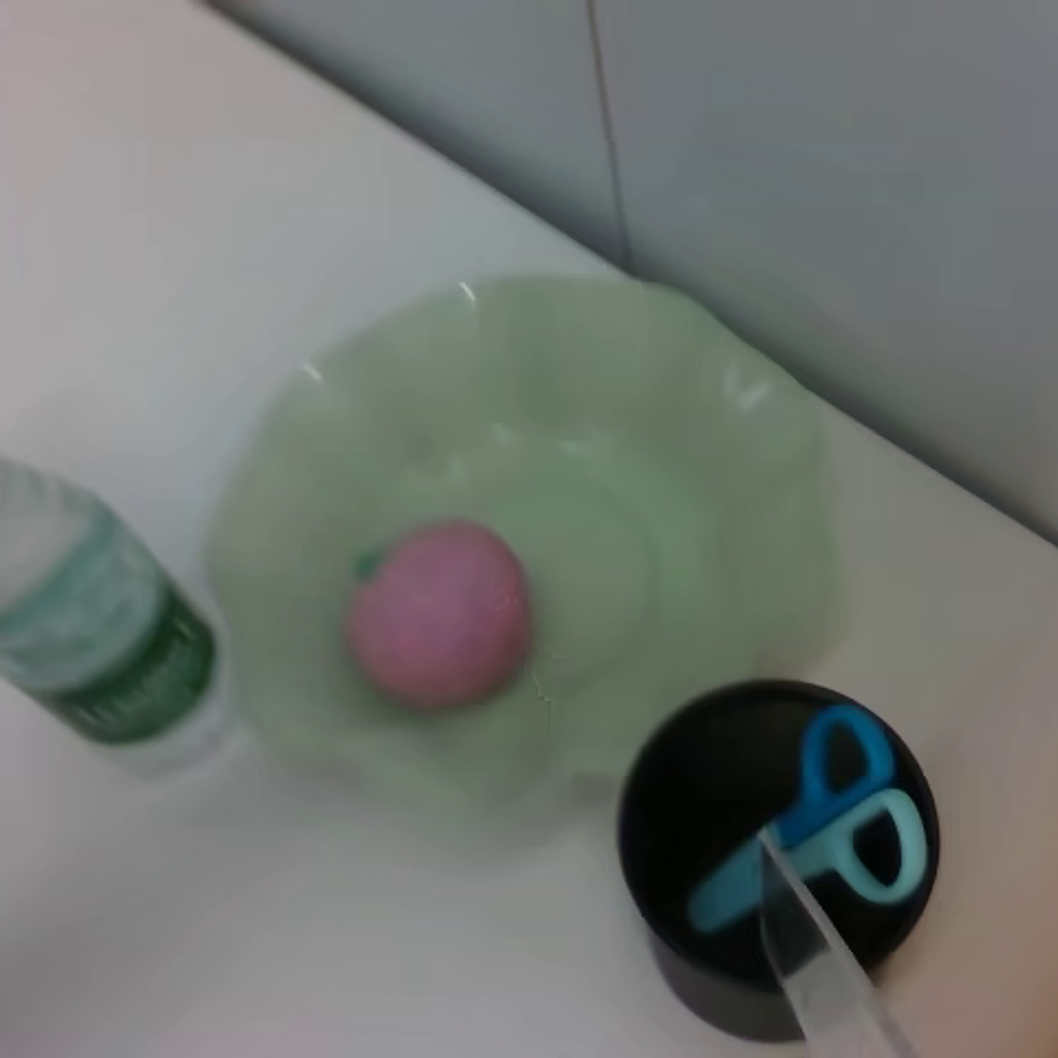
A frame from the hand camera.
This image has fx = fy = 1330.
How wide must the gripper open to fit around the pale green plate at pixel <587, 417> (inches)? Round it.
8 in
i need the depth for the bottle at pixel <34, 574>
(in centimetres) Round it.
Maybe 39 cm.
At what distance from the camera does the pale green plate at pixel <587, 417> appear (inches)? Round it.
Maybe 21 in.
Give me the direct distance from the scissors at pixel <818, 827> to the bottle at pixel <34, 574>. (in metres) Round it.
I get 0.23 m.
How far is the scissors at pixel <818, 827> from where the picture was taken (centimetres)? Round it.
Its depth is about 36 cm.
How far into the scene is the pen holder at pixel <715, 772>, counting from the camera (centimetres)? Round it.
39 cm.
